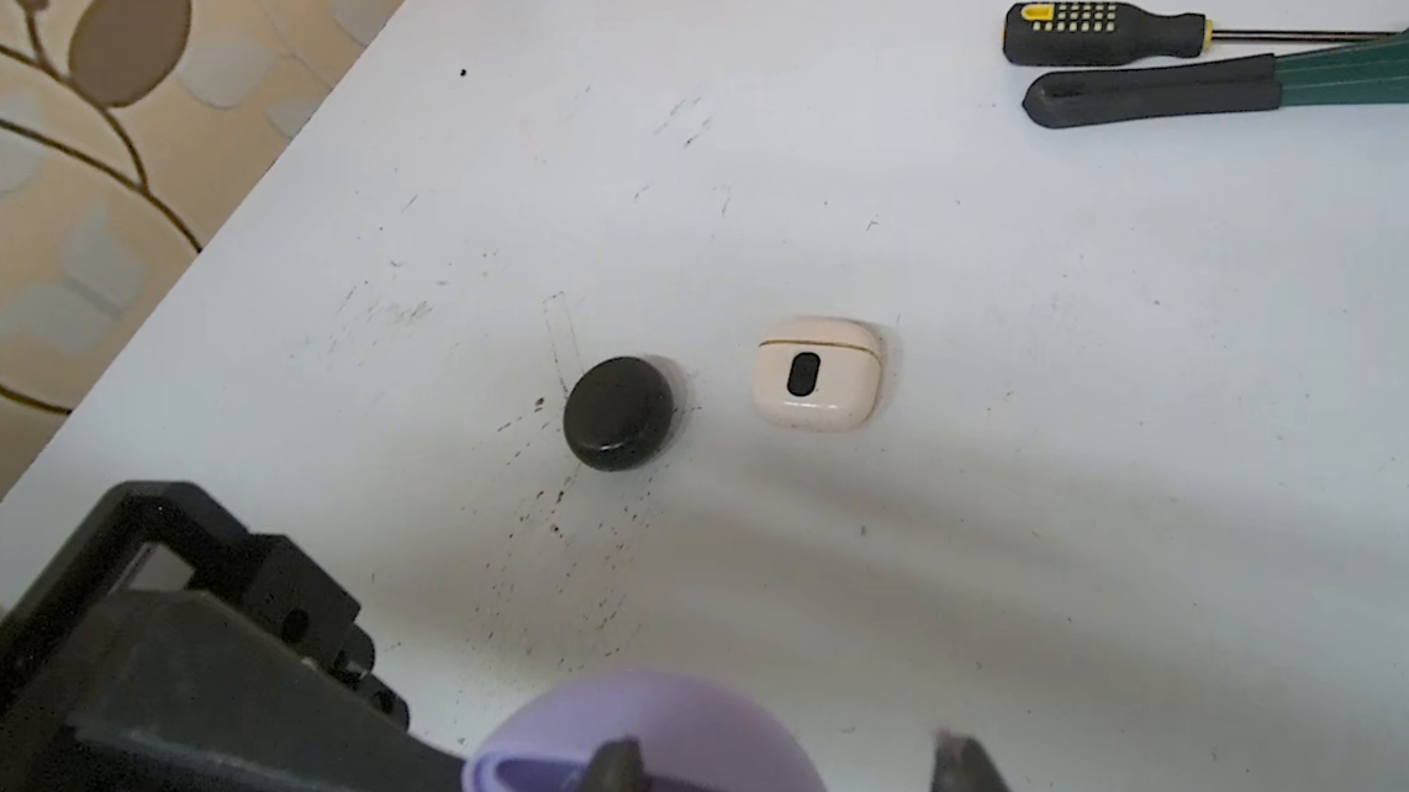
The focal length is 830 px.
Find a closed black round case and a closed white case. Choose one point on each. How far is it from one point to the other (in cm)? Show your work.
Closed black round case: pixel (621, 412), depth: about 35.7 cm
Closed white case: pixel (814, 375), depth: about 33.5 cm
Offset in the image plane: about 8.4 cm
Depth offset = 35.7 - 33.5 = 2.2 cm
Total distance = sqrt(offset in the image plane^2 + depth offset^2) = sqrt(8.4^2 + 2.2^2) = 8.7 cm
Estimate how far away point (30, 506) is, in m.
0.46
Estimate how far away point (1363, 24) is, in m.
0.38
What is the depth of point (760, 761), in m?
0.10
